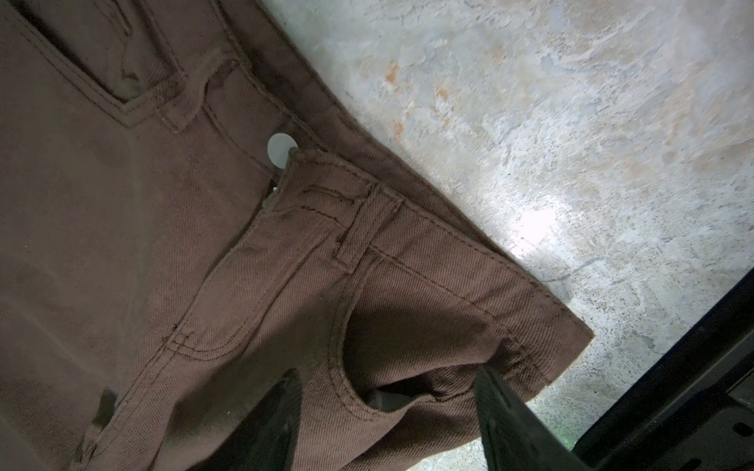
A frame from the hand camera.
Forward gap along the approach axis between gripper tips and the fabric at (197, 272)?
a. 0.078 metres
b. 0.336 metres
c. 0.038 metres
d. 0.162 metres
a

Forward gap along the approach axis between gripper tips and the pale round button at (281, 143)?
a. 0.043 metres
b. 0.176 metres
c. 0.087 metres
c

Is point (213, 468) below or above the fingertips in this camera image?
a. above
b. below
b

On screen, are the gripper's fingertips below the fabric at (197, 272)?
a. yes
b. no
a

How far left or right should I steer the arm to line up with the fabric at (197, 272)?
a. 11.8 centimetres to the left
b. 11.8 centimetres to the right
a

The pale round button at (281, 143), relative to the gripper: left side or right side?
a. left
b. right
a

